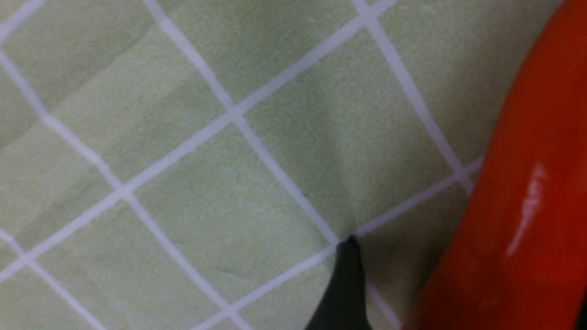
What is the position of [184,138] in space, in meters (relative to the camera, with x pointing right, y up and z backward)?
(-0.032, 0.009, -0.111)

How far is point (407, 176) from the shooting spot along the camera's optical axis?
0.112 m

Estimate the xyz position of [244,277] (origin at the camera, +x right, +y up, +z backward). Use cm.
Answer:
(-1.7, -3.1, -12.4)

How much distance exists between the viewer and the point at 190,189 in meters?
0.116

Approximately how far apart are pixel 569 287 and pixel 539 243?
12 mm

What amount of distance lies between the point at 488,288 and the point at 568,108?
0.132 feet

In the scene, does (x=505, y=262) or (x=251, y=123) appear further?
(x=251, y=123)

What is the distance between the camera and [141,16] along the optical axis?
102 mm

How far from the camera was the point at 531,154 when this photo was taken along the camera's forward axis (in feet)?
0.277

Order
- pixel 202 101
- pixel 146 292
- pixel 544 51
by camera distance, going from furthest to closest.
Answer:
pixel 146 292, pixel 202 101, pixel 544 51

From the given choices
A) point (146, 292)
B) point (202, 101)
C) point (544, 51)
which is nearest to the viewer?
point (544, 51)

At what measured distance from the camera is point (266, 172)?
11.3 cm

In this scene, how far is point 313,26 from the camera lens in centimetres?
10.1

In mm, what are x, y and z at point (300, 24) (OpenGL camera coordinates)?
(-1, 36, -101)

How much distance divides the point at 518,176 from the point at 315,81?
0.168ft

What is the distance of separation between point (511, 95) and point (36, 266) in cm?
13.9

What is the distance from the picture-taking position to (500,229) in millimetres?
88

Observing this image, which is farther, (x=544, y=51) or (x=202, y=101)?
(x=202, y=101)

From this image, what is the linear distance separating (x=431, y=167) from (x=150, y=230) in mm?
81

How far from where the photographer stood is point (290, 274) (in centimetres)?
12.3

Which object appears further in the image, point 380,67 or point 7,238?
point 7,238

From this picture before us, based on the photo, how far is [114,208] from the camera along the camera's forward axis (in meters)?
0.119

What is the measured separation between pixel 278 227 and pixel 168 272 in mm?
37
